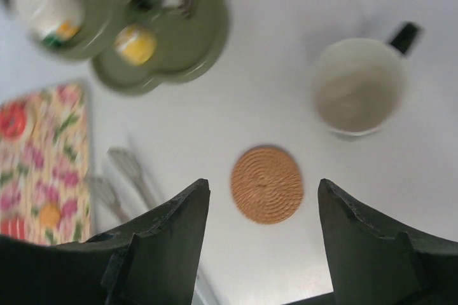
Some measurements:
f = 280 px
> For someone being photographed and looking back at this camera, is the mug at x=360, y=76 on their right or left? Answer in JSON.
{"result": "left"}
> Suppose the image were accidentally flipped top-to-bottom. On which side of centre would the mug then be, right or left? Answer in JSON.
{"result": "right"}
